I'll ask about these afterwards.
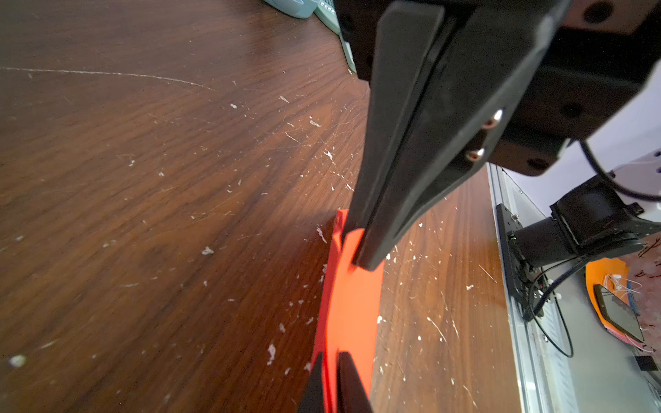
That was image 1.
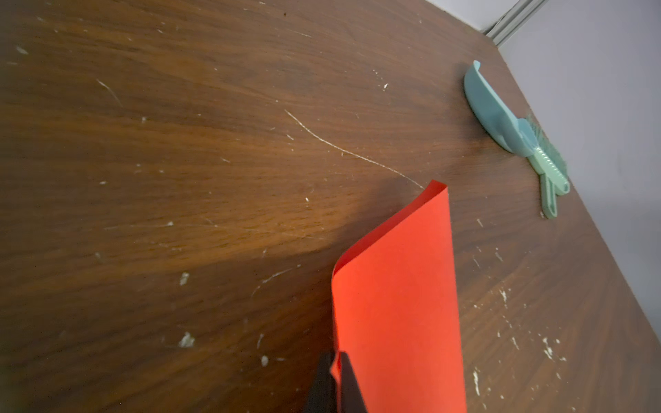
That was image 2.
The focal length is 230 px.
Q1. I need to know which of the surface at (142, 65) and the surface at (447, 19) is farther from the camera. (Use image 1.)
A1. the surface at (142, 65)

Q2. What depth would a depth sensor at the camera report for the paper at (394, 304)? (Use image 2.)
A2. 4.5 inches

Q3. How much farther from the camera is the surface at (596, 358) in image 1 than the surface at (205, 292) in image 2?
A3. 11.4 inches

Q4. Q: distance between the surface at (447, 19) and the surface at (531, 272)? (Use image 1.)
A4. 16.3 inches

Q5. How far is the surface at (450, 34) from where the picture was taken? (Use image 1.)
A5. 2.7 inches

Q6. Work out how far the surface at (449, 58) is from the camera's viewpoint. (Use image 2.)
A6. 13.2 inches

